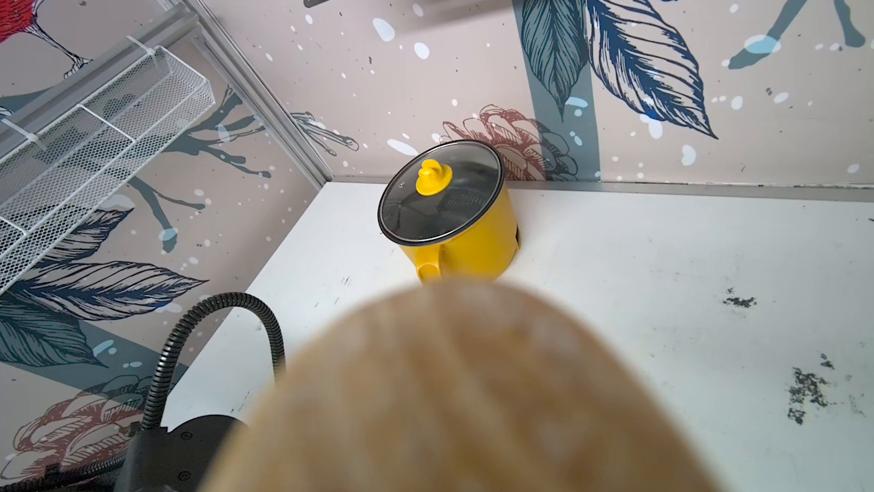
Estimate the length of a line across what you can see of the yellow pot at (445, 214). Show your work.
True size ≈ 16.2 cm
Edges: (382, 230), (510, 201)
Size in pixels = √((510 − 382)² + (230 − 201)²) = 131 px
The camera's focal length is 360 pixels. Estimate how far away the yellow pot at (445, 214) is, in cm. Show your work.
Distance = focal length × true size ÷ size in pixels = 360 × 16.2 ÷ 131 = 44.5 cm
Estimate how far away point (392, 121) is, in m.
0.659
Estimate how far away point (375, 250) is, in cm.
63.2
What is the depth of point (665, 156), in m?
0.491
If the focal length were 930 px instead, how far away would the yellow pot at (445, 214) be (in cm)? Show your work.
Distance = focal length × true size ÷ size in pixels = 930 × 16.2 ÷ 131 = 115.0 cm
